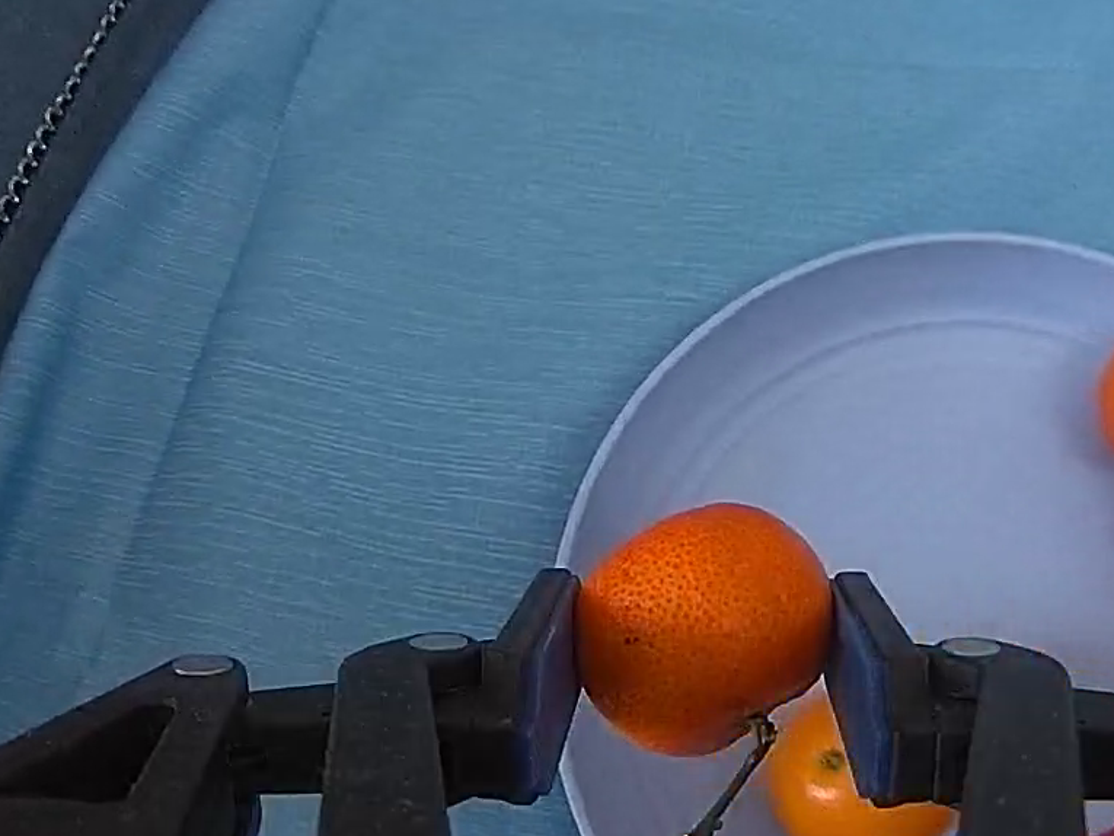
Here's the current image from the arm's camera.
To place the speckled orange at (x=711, y=621) at the plate at (x=897, y=396), would a person move it down or up in the picture? Answer in JSON.
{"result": "up"}
Which way along the image's horizontal axis does the plate at (x=897, y=396) need to go to meet the speckled orange at (x=711, y=621)? Reply with left or right. Answer in JSON.
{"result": "left"}
Is the speckled orange at (x=711, y=621) under 1.3 cm wide? Answer in JSON.
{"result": false}
Is the plate at (x=897, y=396) positioned nearer to the camera than the speckled orange at (x=711, y=621), or farther away from it? Answer with closer or farther. Answer in JSON.
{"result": "farther"}
